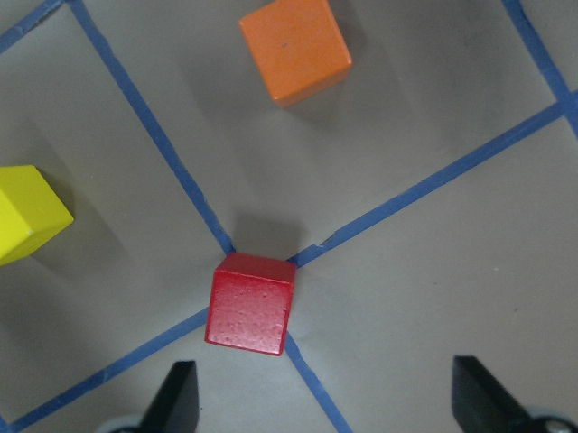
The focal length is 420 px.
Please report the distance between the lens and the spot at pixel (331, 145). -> ~28.5 cm
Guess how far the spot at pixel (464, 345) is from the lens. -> ~30.1 cm
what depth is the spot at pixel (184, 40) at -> ~28.0 cm
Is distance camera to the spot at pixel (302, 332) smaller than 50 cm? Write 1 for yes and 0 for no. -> 1
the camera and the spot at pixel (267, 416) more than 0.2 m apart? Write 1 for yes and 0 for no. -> 1
